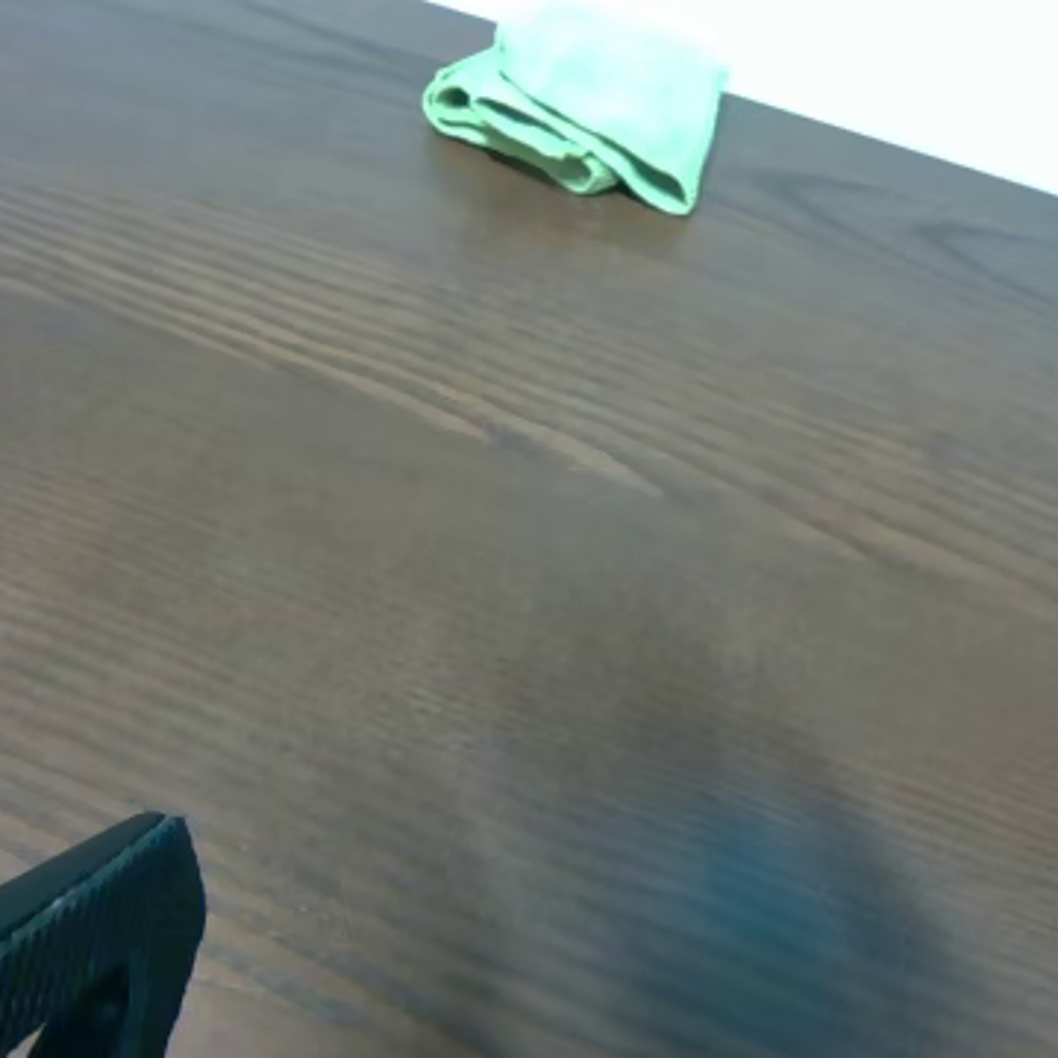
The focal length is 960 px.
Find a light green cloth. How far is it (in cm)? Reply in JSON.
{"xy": [586, 98], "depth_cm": 43.7}
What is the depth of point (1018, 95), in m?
0.55
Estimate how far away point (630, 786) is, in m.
0.25
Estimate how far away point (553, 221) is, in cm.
42.9
